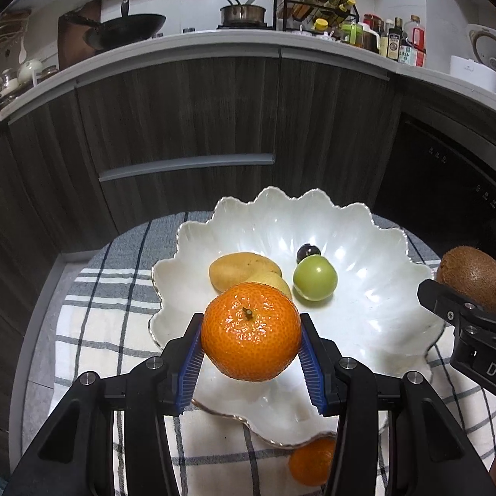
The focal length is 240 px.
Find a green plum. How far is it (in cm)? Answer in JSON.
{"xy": [315, 277], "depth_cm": 22.8}
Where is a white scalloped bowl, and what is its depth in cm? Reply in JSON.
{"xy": [377, 322], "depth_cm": 22.8}
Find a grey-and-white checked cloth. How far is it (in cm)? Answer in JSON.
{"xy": [110, 303], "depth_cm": 25.0}
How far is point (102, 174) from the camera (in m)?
0.631
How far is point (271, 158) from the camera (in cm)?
68.1
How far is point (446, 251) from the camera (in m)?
0.462
